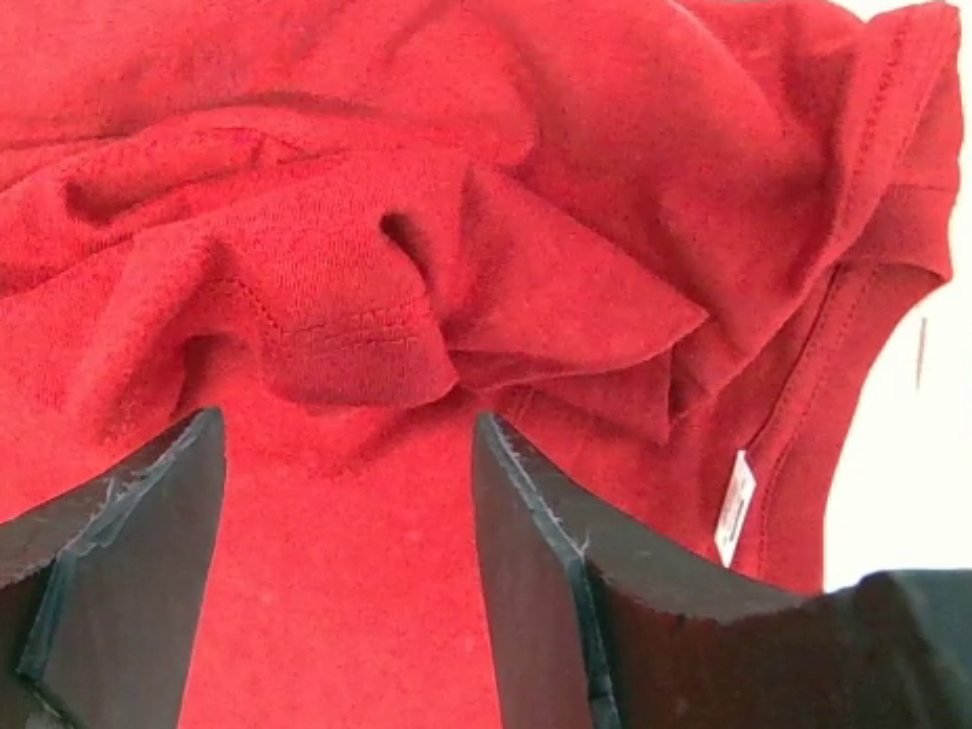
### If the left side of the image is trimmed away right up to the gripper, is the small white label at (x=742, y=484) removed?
no

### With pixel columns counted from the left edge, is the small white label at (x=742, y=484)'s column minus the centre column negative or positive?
positive

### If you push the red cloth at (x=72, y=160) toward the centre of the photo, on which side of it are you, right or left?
left

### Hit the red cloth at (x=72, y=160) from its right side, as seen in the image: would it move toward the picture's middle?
no

